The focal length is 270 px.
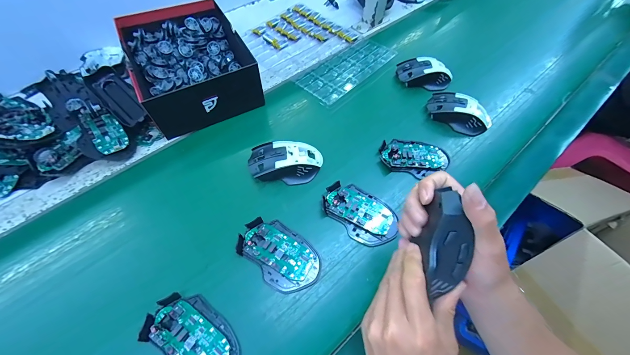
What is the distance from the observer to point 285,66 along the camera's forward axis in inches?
22.33

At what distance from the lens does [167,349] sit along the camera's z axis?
29.4cm

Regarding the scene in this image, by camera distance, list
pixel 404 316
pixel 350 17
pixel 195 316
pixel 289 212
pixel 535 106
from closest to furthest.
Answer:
pixel 404 316, pixel 195 316, pixel 289 212, pixel 535 106, pixel 350 17

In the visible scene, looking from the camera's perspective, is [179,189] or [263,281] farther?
[179,189]

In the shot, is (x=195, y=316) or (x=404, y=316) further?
(x=195, y=316)

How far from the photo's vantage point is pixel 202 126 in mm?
471

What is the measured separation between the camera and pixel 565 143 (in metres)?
0.469

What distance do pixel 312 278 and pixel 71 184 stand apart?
15.67 inches

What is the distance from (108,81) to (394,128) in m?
0.505

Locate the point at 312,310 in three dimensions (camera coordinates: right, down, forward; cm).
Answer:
(-0.4, 16.5, 32.8)

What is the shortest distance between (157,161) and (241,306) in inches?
12.36

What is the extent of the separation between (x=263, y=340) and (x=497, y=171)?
1.467 feet

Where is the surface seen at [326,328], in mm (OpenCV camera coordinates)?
(14, 183, 322)

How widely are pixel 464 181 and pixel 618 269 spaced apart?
348mm

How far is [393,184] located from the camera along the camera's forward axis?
1.400ft

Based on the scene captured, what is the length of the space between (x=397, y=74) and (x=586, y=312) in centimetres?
62.3

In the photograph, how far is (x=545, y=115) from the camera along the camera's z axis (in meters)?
0.516

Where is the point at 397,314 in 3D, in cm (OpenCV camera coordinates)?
(6.8, 11.3, 21.9)

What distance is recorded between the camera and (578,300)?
552 mm

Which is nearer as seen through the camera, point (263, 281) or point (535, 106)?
point (263, 281)

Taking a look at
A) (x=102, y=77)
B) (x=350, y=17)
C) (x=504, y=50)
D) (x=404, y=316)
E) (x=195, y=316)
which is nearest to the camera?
(x=404, y=316)

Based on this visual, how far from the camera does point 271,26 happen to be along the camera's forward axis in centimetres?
63.1

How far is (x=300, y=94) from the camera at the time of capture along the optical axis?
522mm
